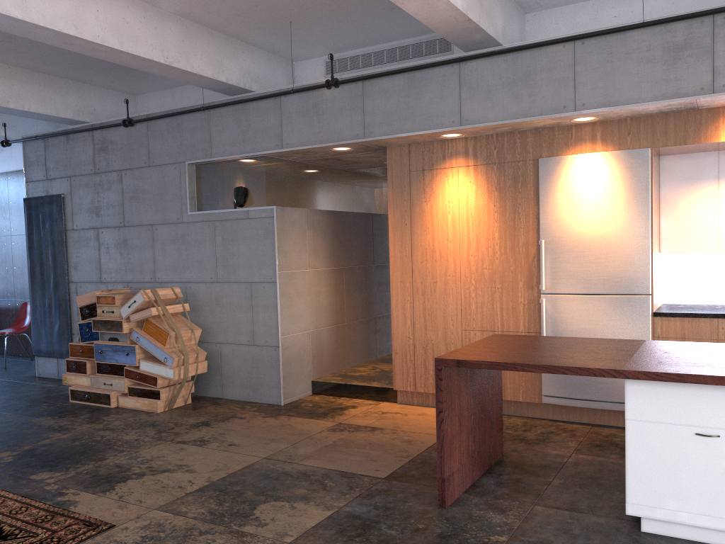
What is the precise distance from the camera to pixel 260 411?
6.53 m

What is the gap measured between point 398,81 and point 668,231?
2872mm

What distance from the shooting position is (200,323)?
7286 mm

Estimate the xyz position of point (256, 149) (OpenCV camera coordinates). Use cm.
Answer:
(-142, -146, 673)

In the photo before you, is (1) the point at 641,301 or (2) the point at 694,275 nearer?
(1) the point at 641,301

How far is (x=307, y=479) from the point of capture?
456 centimetres

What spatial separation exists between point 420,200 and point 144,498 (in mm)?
3700

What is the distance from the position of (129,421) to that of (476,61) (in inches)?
189

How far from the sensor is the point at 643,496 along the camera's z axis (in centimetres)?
351

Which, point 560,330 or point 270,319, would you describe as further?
point 270,319

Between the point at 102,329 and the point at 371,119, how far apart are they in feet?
12.3

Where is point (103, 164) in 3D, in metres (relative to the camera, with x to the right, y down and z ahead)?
(-3.60, -1.53, 7.91)

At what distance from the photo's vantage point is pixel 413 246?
644 cm

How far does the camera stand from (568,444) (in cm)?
517

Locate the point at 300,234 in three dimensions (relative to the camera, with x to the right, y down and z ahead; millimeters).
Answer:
(-999, -573, 7059)

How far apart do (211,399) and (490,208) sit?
149 inches

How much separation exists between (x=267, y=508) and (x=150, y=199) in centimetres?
477

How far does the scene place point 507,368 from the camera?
12.2 ft

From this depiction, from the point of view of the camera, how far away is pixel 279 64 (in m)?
7.44

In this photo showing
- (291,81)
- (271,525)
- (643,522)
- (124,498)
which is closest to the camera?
(643,522)

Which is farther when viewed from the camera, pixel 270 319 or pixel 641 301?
pixel 270 319

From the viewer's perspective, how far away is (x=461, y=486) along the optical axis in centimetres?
421

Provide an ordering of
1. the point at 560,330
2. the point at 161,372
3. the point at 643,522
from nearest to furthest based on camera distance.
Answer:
1. the point at 643,522
2. the point at 560,330
3. the point at 161,372
